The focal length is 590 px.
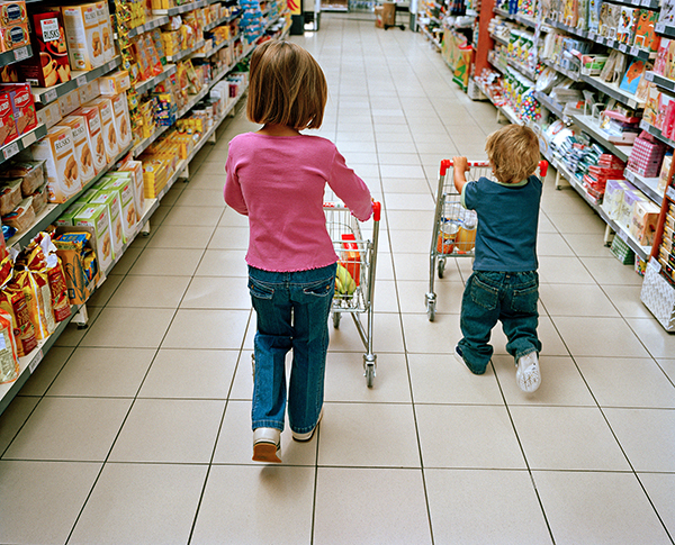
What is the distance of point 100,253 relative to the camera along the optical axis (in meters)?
3.30

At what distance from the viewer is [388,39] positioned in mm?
15367

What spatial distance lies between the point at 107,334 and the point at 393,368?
157 centimetres

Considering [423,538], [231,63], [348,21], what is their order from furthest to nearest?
[348,21], [231,63], [423,538]

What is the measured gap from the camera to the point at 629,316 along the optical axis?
349cm

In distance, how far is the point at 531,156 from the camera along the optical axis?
2.59 meters

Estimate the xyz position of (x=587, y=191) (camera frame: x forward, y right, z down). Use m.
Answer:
(4.65, 1.97, -0.64)

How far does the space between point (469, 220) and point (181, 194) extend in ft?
9.70

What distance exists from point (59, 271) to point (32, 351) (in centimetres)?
40

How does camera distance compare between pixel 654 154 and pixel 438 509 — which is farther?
pixel 654 154

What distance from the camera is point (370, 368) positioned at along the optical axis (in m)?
2.81

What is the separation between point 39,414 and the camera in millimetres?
2645

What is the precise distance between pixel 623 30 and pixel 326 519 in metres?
4.00

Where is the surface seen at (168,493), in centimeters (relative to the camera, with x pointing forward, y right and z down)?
(225, -65, 85)

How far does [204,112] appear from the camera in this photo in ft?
19.6

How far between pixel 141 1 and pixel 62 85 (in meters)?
1.52

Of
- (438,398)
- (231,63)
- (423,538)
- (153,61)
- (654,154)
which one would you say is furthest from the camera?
(231,63)

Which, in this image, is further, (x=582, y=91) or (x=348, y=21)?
(x=348, y=21)

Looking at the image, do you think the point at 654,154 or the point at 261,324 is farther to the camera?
the point at 654,154

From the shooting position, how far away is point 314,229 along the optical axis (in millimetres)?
2012

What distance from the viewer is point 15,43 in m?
2.53

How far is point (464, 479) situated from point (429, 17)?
1465cm

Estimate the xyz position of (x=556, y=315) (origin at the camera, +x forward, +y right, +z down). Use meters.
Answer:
(3.51, 1.30, 0.25)
